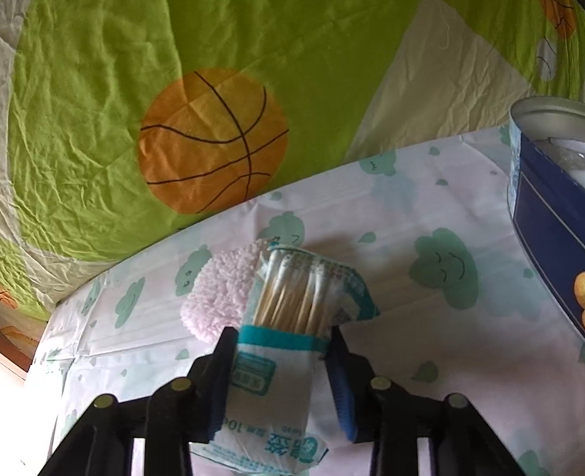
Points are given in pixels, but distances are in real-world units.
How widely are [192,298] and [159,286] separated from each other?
11.2 cm

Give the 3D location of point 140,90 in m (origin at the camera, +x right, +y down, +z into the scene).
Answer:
(-0.124, -0.128, 0.170)

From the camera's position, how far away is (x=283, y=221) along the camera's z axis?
0.244m

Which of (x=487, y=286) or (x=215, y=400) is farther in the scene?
(x=487, y=286)

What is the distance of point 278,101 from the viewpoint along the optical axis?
8.18 inches

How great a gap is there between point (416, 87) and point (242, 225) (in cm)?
23.4

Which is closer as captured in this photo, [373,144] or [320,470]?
[320,470]

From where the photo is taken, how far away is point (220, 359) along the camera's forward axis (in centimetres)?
8.7

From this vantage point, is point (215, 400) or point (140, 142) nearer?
point (215, 400)

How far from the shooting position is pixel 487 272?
0.420 feet

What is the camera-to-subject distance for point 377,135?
257mm

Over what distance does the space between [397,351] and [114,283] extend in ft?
1.130

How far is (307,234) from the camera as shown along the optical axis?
0.218 metres

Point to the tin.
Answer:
[565,248]

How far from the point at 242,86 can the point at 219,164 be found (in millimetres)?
78

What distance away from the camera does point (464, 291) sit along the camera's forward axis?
12.7 cm

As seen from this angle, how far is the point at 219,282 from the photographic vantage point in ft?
0.510

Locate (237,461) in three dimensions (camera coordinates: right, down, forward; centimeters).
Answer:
(-1.9, 8.2, 7.0)
